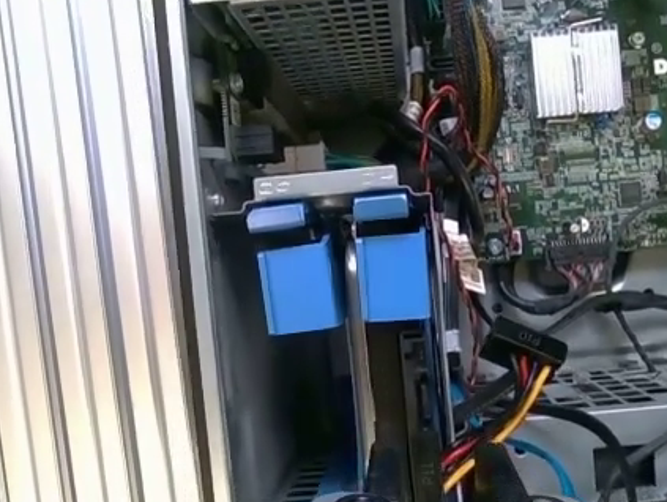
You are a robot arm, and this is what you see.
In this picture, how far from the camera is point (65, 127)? I'd say 37.8 cm.
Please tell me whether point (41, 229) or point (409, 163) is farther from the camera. Point (41, 229), it's more distant.
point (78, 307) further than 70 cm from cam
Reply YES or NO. NO
